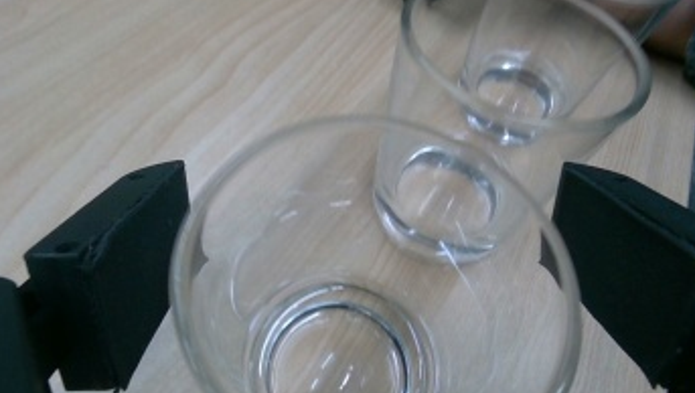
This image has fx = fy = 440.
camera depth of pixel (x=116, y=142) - 19.7 centimetres
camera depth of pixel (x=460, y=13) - 16.4 centimetres
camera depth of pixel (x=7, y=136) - 19.3 centimetres
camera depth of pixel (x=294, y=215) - 18.4 centimetres
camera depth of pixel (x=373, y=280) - 17.1 centimetres
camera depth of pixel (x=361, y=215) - 18.7 centimetres
